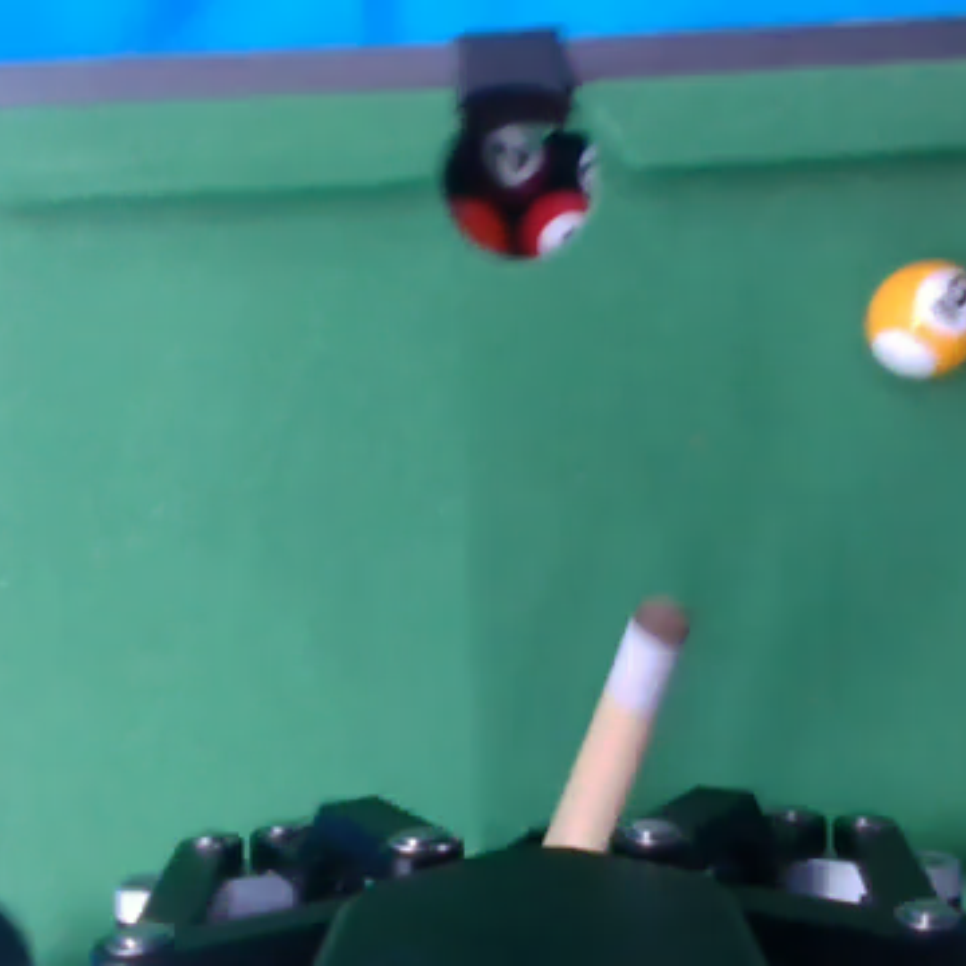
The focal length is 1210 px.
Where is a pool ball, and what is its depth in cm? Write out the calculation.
Location: (929, 299)
Endpoints: (927, 261), (927, 377)
Apparent size = 377 − 261 = 116 px
Actual size ≈ 2.6 cm
Depth = focal length × actual size / apparent size = 1210 × 2.6 / 116 = 27.1 cm
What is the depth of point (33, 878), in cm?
29.5
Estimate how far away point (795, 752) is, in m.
0.309
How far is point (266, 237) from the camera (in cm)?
28.2
